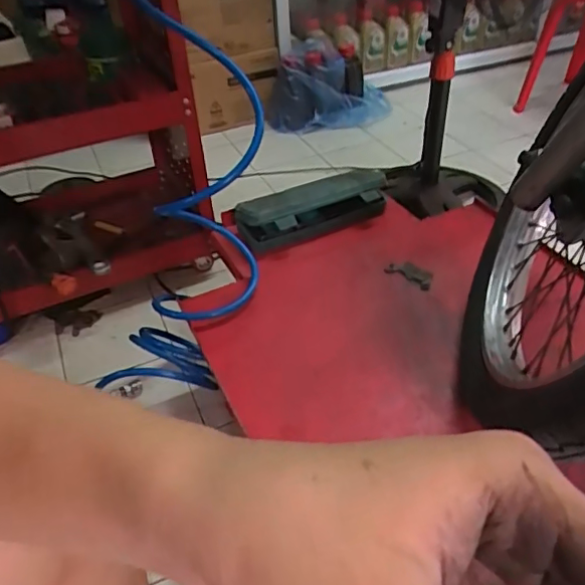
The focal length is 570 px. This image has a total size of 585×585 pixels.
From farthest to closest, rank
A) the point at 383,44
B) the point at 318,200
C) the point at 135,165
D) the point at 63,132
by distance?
the point at 383,44 → the point at 135,165 → the point at 318,200 → the point at 63,132

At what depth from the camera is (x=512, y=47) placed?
2117 millimetres

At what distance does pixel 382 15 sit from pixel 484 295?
152.7cm

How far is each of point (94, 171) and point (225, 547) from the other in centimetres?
155.8

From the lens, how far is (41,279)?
986 mm

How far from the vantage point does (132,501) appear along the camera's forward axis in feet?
0.517

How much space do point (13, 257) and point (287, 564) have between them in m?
0.997

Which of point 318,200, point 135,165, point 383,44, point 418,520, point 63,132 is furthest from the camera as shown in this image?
point 383,44

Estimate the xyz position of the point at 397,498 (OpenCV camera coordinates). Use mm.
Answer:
(25, 49, 135)

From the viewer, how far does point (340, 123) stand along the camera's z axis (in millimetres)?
1821

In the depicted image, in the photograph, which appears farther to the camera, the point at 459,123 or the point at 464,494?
the point at 459,123

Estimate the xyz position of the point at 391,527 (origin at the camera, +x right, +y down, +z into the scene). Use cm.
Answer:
(2.3, 5.4, 12.9)

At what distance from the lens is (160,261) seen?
3.727 ft

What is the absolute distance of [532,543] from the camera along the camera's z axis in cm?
13.5

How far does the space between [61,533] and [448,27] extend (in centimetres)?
117.7

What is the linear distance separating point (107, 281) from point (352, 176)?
531 mm

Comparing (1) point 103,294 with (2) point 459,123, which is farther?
(2) point 459,123

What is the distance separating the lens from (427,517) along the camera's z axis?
13.3 cm

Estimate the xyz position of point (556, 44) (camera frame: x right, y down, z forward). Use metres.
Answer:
(0.965, -0.906, 2.067)

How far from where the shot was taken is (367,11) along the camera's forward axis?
7.379ft

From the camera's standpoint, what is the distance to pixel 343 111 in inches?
71.18

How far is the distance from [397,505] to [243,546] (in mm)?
37

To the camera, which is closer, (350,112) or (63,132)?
(63,132)
